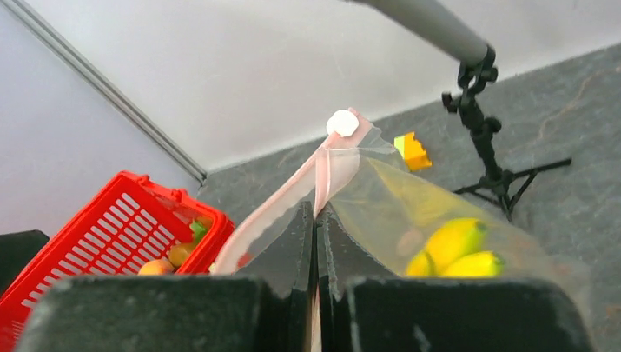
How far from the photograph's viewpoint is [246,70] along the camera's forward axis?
2.731ft

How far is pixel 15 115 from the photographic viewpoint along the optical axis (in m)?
0.784

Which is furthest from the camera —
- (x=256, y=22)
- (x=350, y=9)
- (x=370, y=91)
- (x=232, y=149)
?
(x=232, y=149)

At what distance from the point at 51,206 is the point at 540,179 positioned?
923 mm

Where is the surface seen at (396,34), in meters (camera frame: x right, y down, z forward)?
(0.161, -0.264, 0.689)

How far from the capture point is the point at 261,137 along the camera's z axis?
3.199 ft

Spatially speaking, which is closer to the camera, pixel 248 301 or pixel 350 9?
pixel 248 301

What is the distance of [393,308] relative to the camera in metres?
0.032

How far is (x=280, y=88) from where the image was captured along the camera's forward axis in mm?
845

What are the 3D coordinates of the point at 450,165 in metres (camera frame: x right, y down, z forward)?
(0.231, -0.017, 0.612)

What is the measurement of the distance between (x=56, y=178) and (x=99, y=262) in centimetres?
23.6

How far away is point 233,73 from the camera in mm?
843

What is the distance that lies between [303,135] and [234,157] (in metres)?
0.243

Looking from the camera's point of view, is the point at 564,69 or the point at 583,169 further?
the point at 564,69

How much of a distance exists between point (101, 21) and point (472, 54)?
0.803 metres

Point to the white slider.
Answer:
[342, 122]

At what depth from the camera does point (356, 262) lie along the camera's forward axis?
8.7 centimetres

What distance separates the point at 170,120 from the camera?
1009 millimetres
